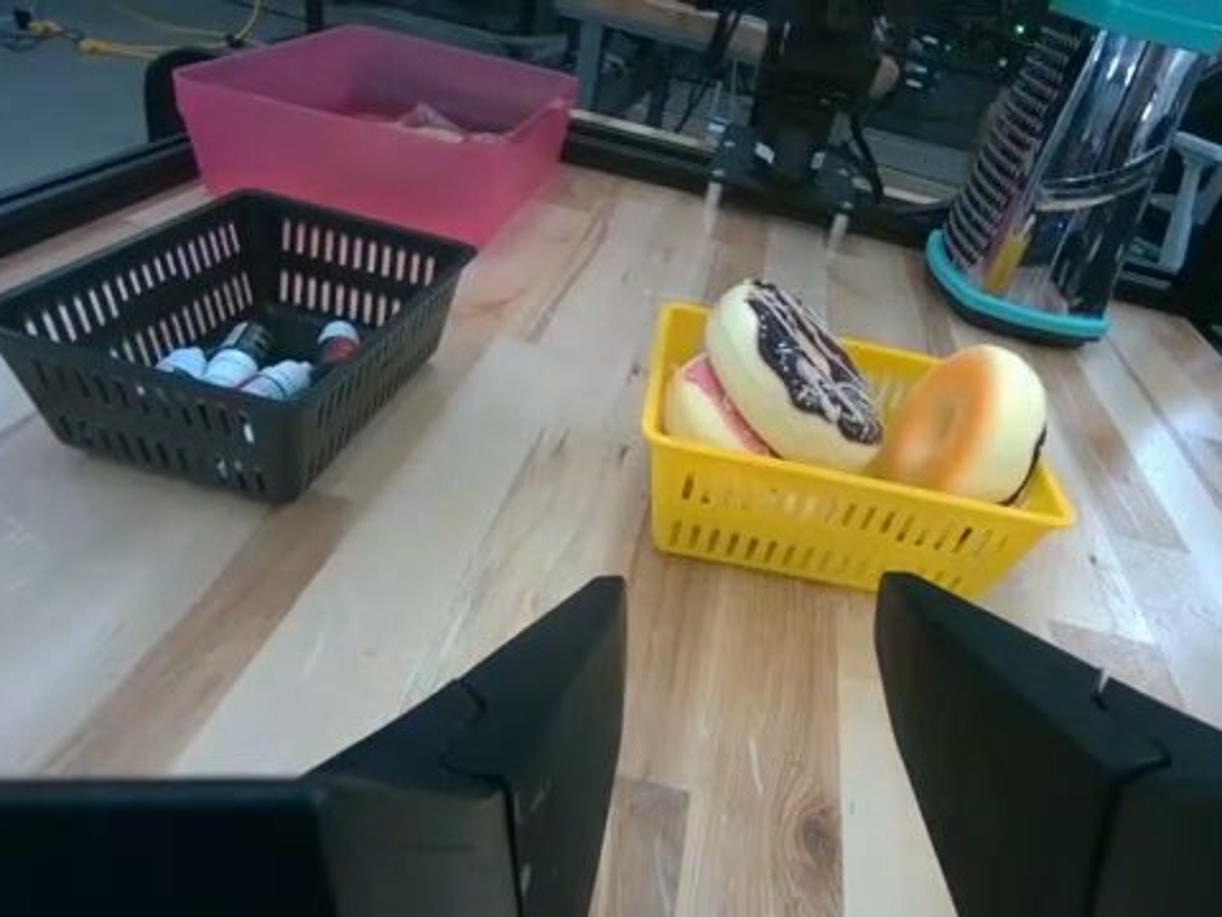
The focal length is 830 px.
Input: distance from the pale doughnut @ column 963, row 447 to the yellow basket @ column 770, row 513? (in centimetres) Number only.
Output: 7.4
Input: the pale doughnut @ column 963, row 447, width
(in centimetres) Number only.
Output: 5.8
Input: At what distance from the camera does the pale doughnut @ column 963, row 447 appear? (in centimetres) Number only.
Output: 29.4
